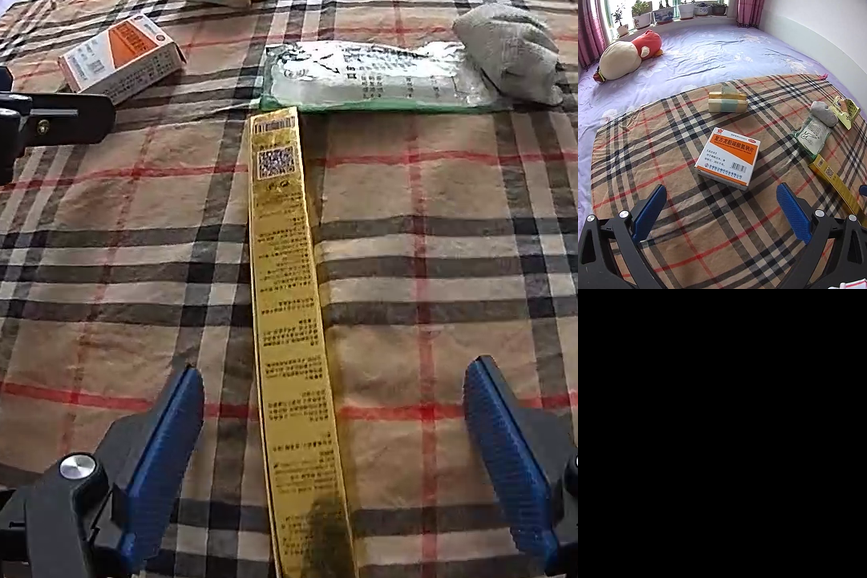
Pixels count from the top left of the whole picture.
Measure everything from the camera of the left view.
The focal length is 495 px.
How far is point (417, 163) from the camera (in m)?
0.166
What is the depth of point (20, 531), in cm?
6.1
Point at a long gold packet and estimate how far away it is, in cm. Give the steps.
Pixel: (299, 323)
Edges: (255, 376), (329, 365)
Span in the image = √((329 − 255)² + (376 − 365)²) = 75 px
True span ≈ 1.8 cm
Depth = focal length × true span ÷ span in the image = 495 × 1.8 ÷ 75 = 11.9 cm
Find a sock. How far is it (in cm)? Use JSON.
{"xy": [508, 52], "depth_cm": 16.7}
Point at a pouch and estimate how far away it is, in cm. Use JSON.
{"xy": [380, 75], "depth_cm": 17.7}
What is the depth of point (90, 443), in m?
0.119
